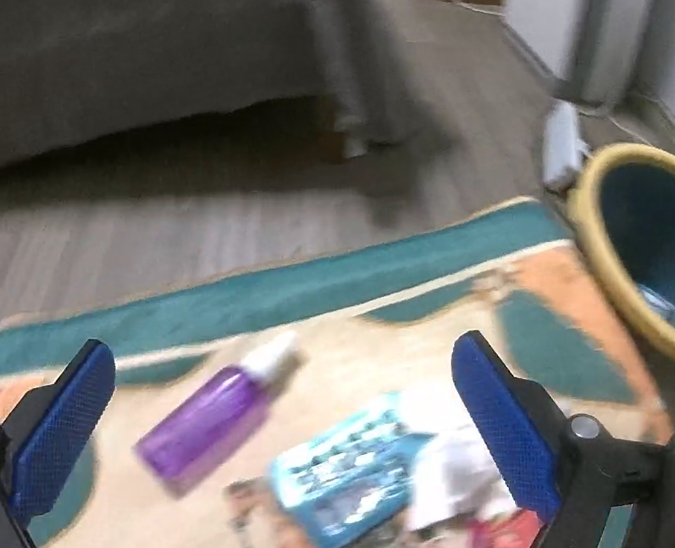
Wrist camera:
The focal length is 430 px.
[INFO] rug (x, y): column 354, row 298
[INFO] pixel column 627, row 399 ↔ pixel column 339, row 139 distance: 60 centimetres
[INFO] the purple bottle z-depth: 24 centimetres
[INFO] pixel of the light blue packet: column 343, row 474
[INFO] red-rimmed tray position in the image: Not in this picture
